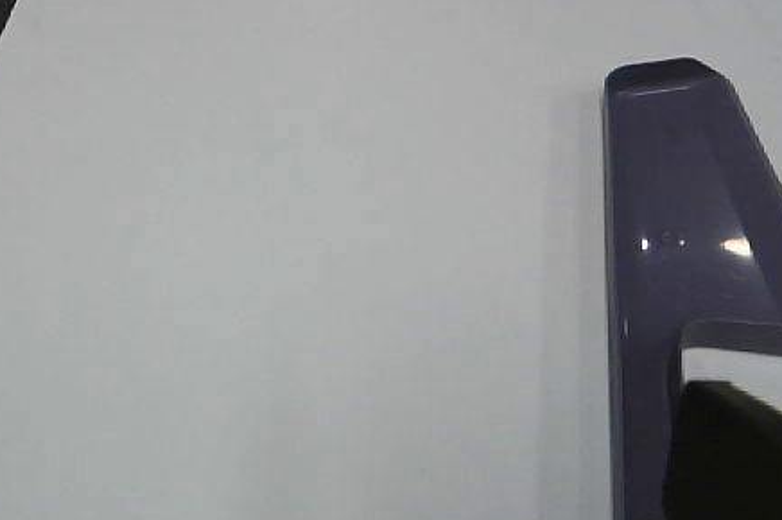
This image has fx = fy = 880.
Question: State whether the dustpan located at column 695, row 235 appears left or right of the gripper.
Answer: The side of the gripper that the dustpan located at column 695, row 235 is on is the right.

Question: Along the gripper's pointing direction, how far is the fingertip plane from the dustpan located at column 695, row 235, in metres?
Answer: The along-axis distance from the fingertips to the dustpan located at column 695, row 235 works out to 0.330 m.

